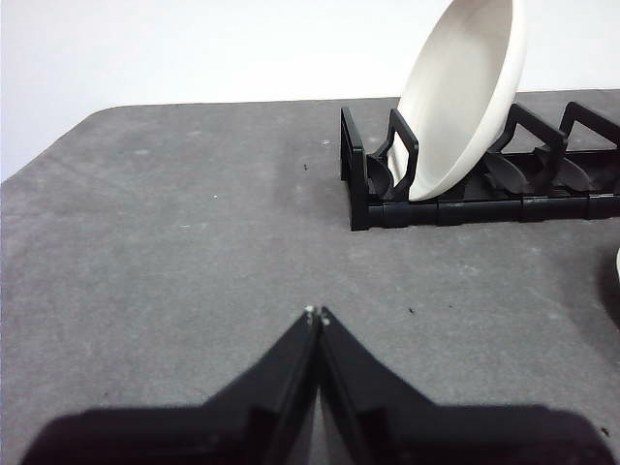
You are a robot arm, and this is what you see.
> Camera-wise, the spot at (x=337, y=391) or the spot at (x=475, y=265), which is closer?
the spot at (x=337, y=391)
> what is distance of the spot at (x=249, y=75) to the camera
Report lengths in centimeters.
72.0 centimetres
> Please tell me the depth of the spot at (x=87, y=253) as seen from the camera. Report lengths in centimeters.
37.3 centimetres
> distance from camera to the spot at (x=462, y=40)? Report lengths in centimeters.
41.6 centimetres
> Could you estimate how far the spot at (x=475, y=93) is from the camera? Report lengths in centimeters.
37.9 centimetres
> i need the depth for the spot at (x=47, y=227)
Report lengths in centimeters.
41.0 centimetres
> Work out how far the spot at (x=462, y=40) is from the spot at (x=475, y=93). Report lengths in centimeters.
7.2 centimetres
